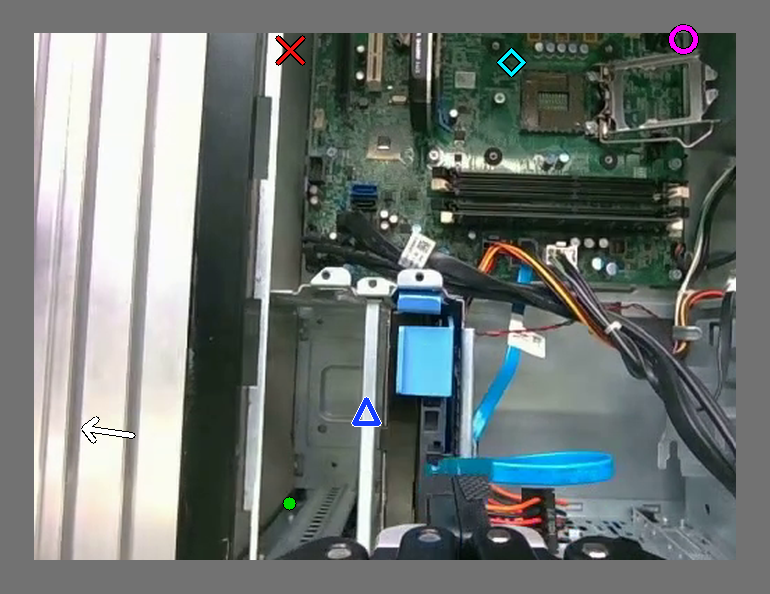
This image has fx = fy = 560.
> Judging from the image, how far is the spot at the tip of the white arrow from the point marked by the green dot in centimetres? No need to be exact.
16 centimetres
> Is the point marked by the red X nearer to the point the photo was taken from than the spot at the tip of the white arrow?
Yes
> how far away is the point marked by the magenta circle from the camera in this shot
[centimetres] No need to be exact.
35 centimetres
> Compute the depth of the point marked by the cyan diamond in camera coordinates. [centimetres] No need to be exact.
36 centimetres
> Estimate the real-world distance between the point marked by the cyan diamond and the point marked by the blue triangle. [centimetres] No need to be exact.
26 centimetres
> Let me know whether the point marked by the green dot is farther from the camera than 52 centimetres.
No
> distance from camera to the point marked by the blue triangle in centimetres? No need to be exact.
21 centimetres
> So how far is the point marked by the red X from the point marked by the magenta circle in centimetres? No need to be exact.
25 centimetres
